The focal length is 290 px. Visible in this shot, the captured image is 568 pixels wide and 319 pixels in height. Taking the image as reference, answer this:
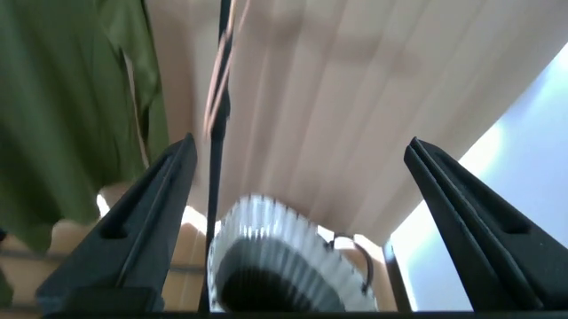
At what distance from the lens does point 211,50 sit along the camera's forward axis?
65.2 centimetres

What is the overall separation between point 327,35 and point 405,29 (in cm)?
18.1

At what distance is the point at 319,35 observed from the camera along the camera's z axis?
0.647m

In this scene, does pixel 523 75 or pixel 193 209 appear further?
pixel 193 209

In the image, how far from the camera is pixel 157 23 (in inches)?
23.81

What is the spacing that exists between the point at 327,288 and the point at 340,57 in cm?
62.1

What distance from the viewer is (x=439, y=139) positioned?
87.1cm

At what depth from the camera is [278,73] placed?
28.19 inches

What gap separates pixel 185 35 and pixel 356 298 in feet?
2.395

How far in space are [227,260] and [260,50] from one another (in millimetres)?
579

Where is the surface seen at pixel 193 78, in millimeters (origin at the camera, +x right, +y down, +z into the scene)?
(-214, -196, 703)

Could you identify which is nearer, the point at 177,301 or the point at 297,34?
the point at 297,34

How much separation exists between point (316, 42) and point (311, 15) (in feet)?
0.212

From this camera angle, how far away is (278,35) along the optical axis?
639 millimetres

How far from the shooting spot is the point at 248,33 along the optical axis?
63.1 cm

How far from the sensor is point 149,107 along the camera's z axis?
647mm

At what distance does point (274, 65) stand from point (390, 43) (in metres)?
0.279

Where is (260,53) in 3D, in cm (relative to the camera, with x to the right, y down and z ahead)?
(-5.0, -24.3, 66.9)

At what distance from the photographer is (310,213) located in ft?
3.960

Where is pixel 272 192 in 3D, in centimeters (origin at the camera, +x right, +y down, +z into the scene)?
(-3.9, 12.9, 110.8)
